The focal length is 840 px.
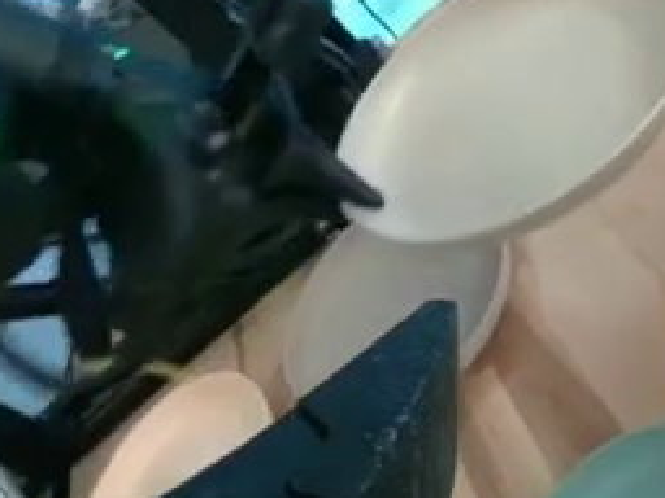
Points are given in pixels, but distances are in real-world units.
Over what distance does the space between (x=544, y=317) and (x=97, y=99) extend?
0.941 ft

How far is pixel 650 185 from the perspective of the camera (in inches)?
19.56

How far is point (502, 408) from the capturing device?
48.6 cm

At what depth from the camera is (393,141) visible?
1.477ft

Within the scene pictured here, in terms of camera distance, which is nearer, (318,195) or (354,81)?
(318,195)

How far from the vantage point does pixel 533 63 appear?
414mm

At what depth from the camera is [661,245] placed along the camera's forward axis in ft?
1.530

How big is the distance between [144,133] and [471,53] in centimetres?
20.1

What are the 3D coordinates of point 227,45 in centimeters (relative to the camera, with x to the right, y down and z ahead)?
(-7.0, -14.1, 59.7)

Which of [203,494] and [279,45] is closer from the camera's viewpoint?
[203,494]

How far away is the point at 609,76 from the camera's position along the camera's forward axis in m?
0.370

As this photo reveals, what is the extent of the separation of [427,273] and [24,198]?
0.349m

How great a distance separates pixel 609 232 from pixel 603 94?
0.502 feet

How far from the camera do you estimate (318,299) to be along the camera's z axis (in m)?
0.649

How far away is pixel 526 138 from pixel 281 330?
1.107 ft

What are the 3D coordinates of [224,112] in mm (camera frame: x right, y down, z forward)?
(-43, -57, 362)

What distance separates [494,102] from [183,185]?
0.592ft

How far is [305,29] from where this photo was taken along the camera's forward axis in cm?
33.3

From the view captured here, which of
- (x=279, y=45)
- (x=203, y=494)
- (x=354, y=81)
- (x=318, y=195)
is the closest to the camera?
(x=203, y=494)

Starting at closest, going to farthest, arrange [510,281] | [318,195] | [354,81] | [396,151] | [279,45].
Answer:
[279,45], [318,195], [396,151], [510,281], [354,81]

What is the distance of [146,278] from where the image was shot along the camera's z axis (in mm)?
327

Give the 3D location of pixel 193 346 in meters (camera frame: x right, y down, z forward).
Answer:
(-0.109, 0.079, 0.740)

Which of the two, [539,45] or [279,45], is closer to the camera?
[279,45]
